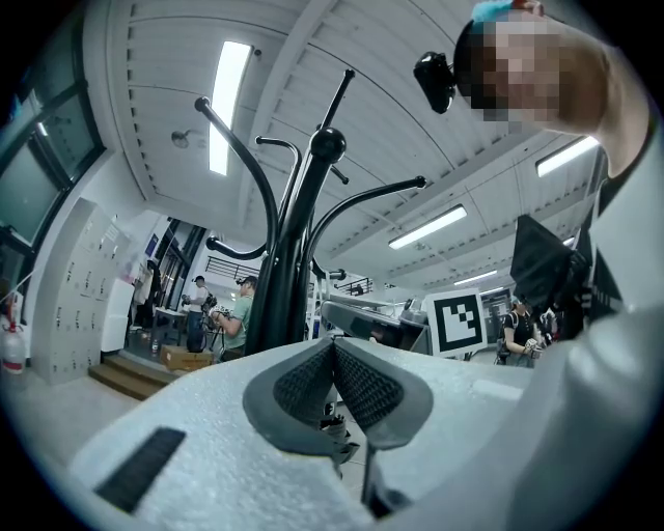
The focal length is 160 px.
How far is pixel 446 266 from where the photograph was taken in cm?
318.0

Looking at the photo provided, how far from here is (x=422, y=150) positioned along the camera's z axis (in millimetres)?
1277

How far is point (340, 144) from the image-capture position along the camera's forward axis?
8.2cm

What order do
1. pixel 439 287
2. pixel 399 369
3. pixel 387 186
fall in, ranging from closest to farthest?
pixel 399 369
pixel 387 186
pixel 439 287

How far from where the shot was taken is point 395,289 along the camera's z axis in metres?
3.92

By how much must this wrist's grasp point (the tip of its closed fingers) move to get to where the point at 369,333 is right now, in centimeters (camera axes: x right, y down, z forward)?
(3.5, 2.7, 5.5)

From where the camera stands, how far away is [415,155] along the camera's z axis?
52.69 inches

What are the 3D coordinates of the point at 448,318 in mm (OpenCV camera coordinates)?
(118, 57, 132)

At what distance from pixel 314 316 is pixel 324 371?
88.01 inches

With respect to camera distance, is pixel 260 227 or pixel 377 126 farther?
pixel 260 227

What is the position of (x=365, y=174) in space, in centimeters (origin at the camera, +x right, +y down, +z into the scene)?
(38.9, -101.1, 164.9)

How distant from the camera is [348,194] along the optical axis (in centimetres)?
194.9

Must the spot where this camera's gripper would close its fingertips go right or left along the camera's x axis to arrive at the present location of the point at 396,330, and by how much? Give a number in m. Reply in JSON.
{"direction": "right", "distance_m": 0.062}

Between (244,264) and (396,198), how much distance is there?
6.59 metres

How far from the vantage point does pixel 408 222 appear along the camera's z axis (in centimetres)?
226.9

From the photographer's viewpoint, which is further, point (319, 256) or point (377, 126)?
point (319, 256)

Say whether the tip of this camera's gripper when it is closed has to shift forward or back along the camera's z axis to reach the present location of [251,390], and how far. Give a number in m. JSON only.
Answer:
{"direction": "back", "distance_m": 0.062}

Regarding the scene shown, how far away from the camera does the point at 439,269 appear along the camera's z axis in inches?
130.62

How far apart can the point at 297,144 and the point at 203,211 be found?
2.05m

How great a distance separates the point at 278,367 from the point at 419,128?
1848mm

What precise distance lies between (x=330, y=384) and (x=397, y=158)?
6.245ft

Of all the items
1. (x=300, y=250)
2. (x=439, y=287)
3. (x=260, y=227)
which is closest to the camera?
(x=300, y=250)

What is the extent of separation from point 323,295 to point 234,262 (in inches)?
291.39

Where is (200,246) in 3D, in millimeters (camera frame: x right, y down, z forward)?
(-5532, -673, 5466)

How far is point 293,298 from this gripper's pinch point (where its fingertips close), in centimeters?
7.6

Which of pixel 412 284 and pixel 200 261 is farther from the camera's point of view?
pixel 200 261

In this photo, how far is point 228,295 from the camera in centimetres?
574.8
